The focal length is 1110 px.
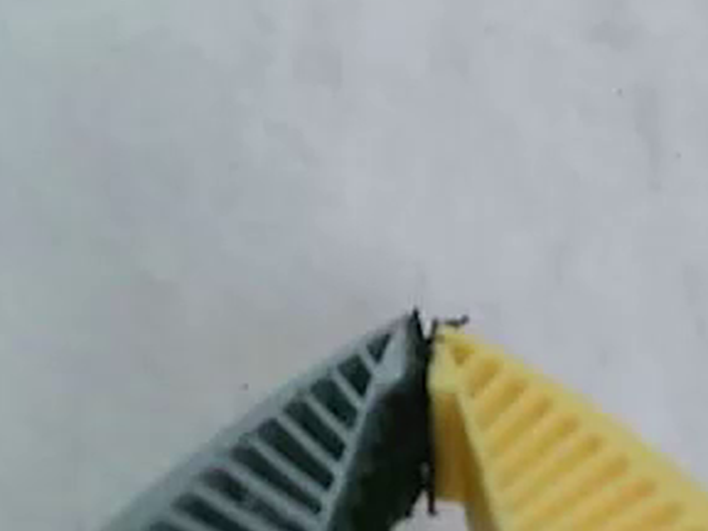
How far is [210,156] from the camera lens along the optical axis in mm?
204

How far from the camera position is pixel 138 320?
201 mm

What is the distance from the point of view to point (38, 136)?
22.2 cm

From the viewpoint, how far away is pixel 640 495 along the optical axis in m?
0.101

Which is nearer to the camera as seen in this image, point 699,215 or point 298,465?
point 298,465

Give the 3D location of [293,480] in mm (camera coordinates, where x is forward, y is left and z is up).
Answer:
(104, 5, -19)

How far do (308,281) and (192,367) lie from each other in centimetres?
2.4

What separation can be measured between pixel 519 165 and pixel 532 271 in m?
0.018

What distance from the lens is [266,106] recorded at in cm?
20.2

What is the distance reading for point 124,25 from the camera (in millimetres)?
221

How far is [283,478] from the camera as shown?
0.105 metres

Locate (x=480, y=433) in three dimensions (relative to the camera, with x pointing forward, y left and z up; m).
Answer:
(0.114, -0.013, -0.017)

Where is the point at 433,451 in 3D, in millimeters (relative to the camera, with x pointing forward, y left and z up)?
(123, -9, -20)

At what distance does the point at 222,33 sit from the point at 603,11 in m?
0.073

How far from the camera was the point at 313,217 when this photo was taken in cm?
19.2

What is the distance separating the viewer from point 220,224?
0.655 feet

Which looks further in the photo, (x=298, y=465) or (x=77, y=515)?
(x=77, y=515)

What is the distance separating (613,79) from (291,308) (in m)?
0.066

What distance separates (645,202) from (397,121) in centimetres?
4.6
